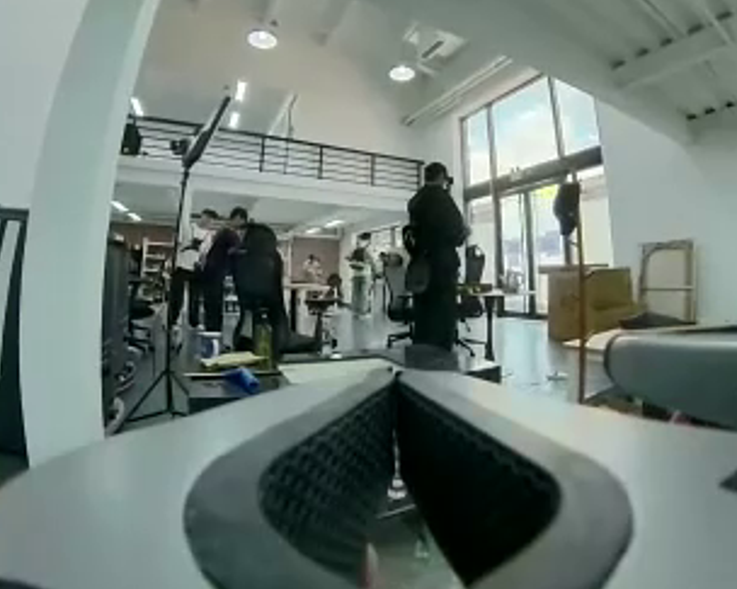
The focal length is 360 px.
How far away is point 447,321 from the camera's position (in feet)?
9.15

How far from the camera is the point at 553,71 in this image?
2138 millimetres

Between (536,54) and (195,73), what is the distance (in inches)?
249.82

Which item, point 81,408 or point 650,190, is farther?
point 650,190

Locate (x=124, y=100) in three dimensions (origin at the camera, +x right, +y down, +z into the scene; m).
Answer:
(-0.952, -0.674, 1.126)

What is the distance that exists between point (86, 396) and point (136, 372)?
6.743 ft

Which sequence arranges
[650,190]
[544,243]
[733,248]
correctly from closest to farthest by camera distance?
1. [733,248]
2. [650,190]
3. [544,243]

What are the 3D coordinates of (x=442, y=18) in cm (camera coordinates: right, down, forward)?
(41.3, -154.4, 164.5)

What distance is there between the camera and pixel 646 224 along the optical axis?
3966 millimetres

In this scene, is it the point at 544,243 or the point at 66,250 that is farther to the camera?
the point at 544,243

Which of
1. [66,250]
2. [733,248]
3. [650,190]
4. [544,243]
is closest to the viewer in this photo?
[66,250]

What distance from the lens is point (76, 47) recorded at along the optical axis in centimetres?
90.4

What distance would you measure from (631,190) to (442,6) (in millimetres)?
3994

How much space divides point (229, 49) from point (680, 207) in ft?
25.80

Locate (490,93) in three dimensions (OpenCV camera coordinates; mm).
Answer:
(2390, -3807, 6074)

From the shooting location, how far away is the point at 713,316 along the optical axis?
10.798 feet

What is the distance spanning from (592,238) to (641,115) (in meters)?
2.54

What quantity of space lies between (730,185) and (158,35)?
9235 mm

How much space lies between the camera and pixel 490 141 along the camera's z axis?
21.028 feet

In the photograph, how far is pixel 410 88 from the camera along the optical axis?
7080mm

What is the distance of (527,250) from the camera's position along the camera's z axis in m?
6.07

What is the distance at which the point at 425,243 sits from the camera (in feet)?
8.80
